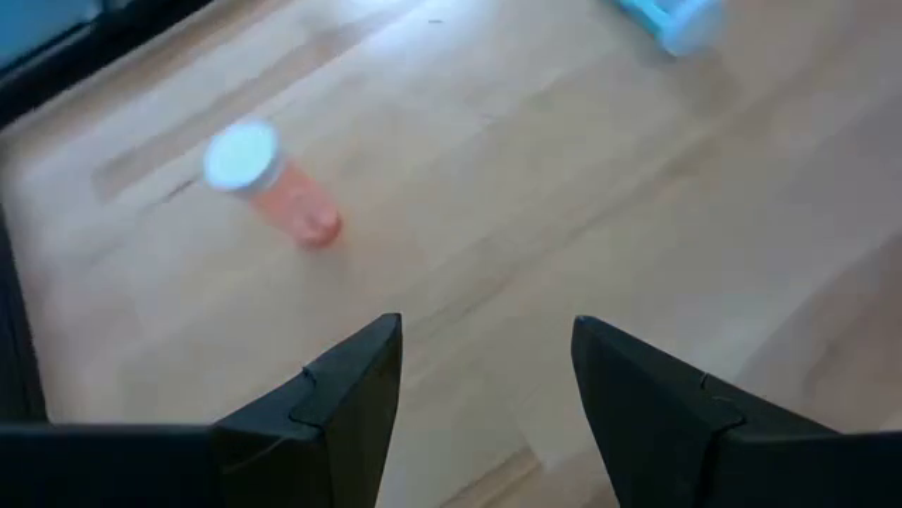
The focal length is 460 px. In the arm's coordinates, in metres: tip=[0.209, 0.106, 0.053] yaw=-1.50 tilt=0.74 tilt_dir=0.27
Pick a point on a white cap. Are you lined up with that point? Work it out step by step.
White cap: at (243, 161)
Going straight down, the gripper lands at: (512, 371)
Error right in the picture ~ -0.082 m
Error up in the picture ~ 0.063 m
Picture right, in the arm's axes = (cos(yaw), sin(yaw)) = (cos(-1.50), sin(-1.50)) = (0.071, -0.997)
Picture up, in the arm's axes = (-sin(yaw), cos(yaw)) = (0.997, 0.071)
Move = error right * picture right + error up * picture up = -0.082 * (0.071, -0.997) + 0.063 * (0.997, 0.071) = (0.057, 0.086) m
Goal = tip + move = (0.209, 0.106) + (0.057, 0.086) = (0.266, 0.192) m
Length of the move = sqrt(0.057**2 + 0.086**2) = 0.103 m
Lined up (within 0.02 m)? 0.103 >= 0.02, so no
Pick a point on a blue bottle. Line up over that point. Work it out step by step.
Blue bottle: at (691, 26)
Going straight down, the gripper lands at: (512, 371)
Error right in the picture ~ 0.082 m
Error up in the picture ~ 0.138 m
Picture right, in the arm's axes = (cos(yaw), sin(yaw)) = (cos(-1.50), sin(-1.50)) = (0.071, -0.997)
Picture up, in the arm's axes = (-sin(yaw), cos(yaw)) = (0.997, 0.071)
Move = error right * picture right + error up * picture up = 0.082 * (0.071, -0.997) + 0.138 * (0.997, 0.071) = (0.143, -0.072) m
Goal = tip + move = (0.209, 0.106) + (0.143, -0.072) = (0.352, 0.034) m
Length of the move = sqrt(0.143**2 + (-0.072)**2) = 0.160 m
Already lined up (within 0.02 m)? 0.160 >= 0.02, so no
